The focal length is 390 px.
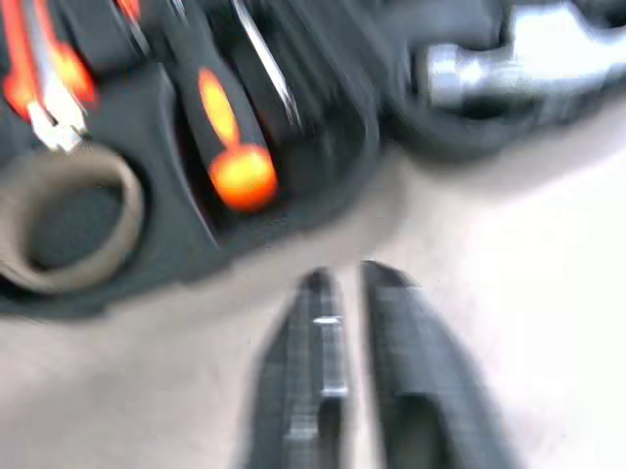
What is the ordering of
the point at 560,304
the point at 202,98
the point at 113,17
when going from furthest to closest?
the point at 113,17 > the point at 202,98 > the point at 560,304

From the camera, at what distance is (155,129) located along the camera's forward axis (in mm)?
152

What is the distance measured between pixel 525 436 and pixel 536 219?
71 millimetres

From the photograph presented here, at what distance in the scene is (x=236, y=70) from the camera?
162 mm

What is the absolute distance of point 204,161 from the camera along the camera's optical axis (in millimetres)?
146

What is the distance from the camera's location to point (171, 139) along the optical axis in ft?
0.491

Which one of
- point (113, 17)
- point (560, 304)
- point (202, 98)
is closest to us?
point (560, 304)

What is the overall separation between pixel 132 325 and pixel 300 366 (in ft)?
0.320

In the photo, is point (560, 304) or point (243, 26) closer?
point (560, 304)

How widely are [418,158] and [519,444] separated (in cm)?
10.1

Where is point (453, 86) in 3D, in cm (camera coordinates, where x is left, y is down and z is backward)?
(-5.3, -5.4, -14.0)

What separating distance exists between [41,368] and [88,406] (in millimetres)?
24

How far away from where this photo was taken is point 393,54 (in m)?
0.149

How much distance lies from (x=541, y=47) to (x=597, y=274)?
0.082 metres

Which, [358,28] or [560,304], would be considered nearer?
[560,304]

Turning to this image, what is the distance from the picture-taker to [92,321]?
13.9cm

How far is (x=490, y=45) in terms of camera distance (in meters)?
0.144

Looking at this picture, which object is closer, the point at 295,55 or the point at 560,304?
the point at 560,304

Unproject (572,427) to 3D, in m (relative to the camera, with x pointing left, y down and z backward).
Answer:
(-0.078, 0.057, -0.113)

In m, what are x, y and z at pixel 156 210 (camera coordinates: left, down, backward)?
(0.054, -0.008, -0.137)

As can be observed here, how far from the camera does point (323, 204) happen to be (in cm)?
13.1

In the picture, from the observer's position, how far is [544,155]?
145 millimetres

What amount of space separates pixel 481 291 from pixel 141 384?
4.69 inches
